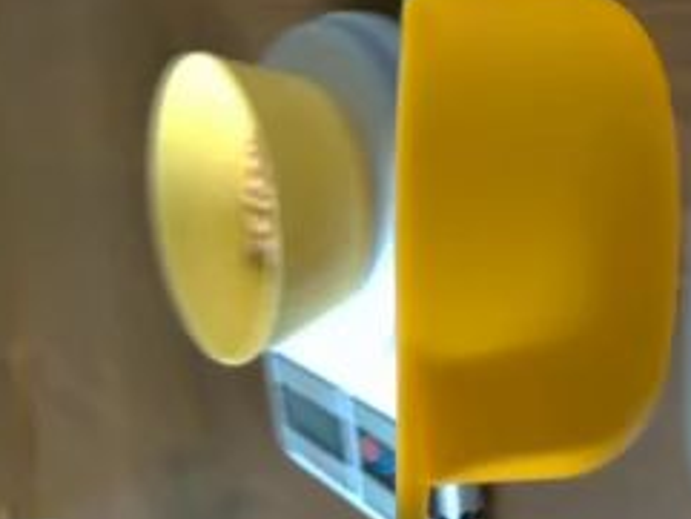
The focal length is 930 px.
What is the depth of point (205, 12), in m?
0.533
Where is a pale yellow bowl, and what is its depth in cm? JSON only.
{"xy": [219, 124], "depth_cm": 38.4}
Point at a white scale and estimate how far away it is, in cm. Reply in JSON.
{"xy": [328, 368], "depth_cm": 42.4}
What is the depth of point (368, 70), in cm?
33.9
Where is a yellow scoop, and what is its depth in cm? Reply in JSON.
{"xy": [540, 196], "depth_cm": 10.1}
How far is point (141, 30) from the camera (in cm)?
62.1
